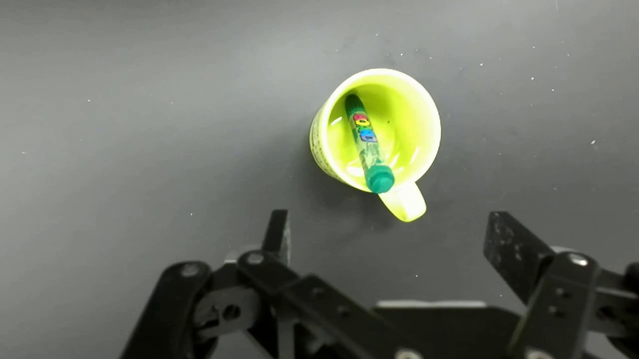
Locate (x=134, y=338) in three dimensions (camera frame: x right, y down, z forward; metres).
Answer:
(-0.042, 0.036, 0.083)

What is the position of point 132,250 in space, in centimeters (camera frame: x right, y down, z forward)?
(-17.2, 6.3, 33.2)

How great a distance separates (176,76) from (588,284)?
12.93 inches

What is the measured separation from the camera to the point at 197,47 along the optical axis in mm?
328

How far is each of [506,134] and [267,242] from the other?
0.328 meters

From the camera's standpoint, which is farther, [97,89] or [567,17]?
[567,17]

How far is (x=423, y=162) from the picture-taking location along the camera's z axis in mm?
269

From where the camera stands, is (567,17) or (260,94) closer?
(260,94)

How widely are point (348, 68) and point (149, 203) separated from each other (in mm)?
222

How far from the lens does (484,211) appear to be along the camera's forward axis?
0.376 meters

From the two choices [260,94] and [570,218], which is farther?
[570,218]

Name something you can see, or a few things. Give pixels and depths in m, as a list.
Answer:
- marker (368, 142): 0.271 m

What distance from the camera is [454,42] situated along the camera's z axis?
14.13 inches

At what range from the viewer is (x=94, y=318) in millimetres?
332

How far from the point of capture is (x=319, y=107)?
346 mm

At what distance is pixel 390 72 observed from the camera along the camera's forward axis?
0.254 metres

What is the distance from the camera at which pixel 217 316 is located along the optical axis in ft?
0.369

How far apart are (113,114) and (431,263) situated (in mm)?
332
